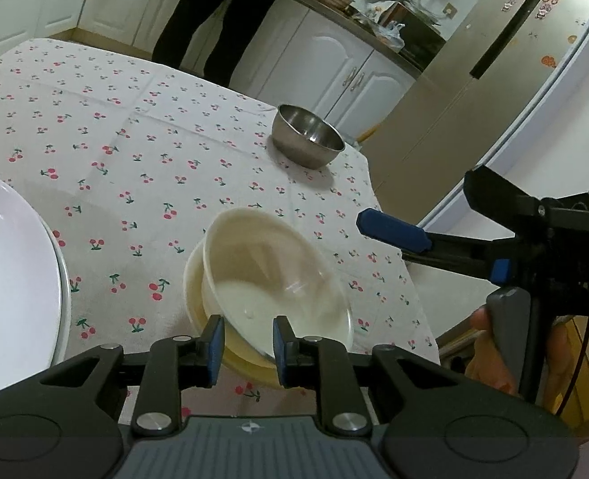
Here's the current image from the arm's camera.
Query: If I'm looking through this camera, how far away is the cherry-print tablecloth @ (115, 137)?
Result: 245 mm
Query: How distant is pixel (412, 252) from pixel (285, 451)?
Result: 177 mm
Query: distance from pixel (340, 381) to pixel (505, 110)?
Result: 865 mm
